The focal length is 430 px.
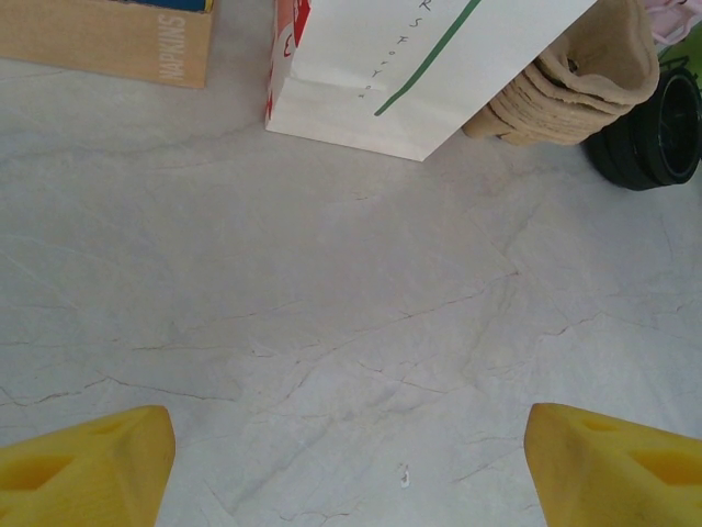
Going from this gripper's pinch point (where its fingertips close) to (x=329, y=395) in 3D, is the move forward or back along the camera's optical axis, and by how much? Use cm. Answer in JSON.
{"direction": "forward", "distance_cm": 14.3}

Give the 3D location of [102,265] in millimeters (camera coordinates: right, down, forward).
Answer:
(-120, 0, 212)

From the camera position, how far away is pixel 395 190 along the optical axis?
29.0 cm

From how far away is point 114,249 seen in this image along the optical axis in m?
0.216

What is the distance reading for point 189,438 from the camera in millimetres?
206

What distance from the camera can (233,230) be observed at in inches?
9.52

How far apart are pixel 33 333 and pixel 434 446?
21.6cm

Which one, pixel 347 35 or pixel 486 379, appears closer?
pixel 347 35

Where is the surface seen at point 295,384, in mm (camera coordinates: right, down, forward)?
(-26, 64, 231)

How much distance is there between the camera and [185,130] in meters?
0.247

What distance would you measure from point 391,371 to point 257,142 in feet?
0.522

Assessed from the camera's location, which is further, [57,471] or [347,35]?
[347,35]

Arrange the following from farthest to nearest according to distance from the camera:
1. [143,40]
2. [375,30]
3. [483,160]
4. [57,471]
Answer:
[483,160] → [143,40] → [375,30] → [57,471]

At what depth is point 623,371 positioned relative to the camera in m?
0.321

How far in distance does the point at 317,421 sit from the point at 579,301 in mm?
222

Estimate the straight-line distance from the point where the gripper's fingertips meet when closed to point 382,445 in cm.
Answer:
16.2

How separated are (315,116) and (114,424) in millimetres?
212

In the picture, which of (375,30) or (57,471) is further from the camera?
(375,30)

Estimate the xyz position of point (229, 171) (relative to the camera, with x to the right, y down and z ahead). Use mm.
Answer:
(-67, -54, 250)

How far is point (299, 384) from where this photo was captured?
232 mm

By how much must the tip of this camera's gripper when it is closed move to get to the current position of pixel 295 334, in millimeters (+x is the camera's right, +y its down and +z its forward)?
(-28, 3, 146)

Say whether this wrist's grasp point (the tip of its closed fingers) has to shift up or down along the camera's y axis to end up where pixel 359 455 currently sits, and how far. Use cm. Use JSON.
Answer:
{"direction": "down", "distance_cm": 6.8}

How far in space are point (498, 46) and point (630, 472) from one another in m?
0.193

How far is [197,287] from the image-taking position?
226 mm

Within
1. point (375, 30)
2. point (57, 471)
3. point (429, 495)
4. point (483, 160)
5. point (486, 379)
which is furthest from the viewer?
point (483, 160)

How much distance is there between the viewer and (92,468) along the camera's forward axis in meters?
0.066

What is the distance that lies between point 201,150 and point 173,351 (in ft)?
0.374
